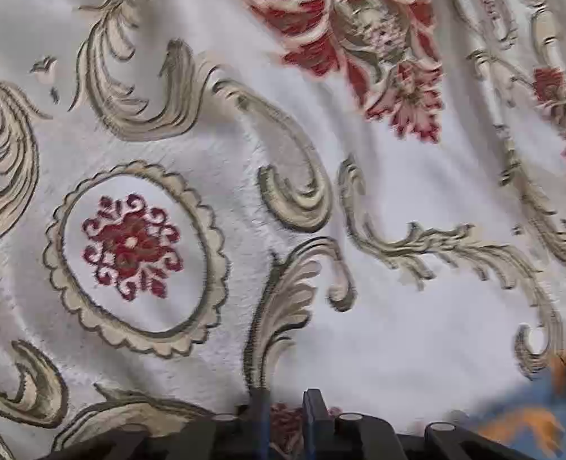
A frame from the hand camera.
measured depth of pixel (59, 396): 4.7 in
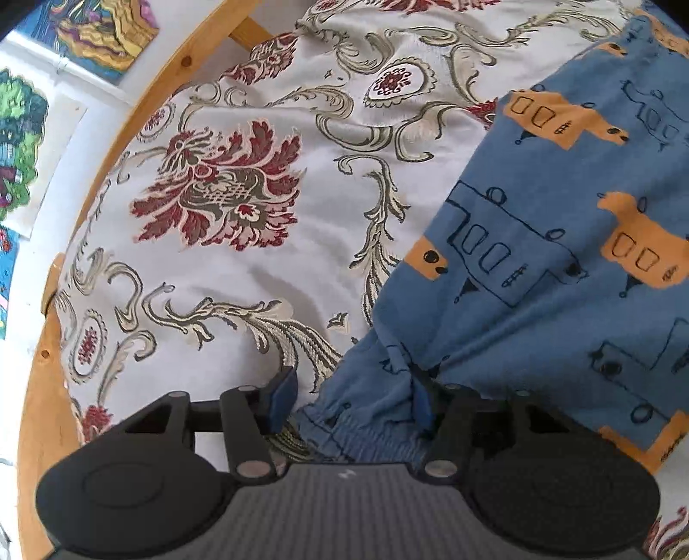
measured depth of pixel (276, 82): 13.3 in
